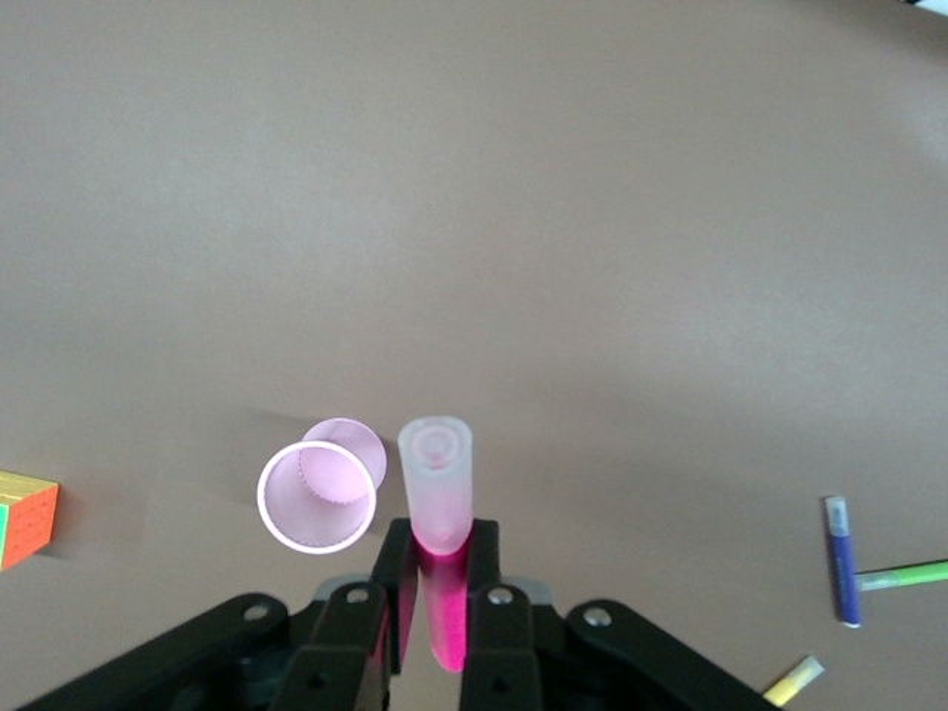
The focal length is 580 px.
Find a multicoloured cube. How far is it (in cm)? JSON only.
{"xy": [22, 519], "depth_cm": 49.3}
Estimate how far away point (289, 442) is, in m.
0.529
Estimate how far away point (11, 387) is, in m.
0.517
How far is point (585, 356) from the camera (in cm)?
52.6
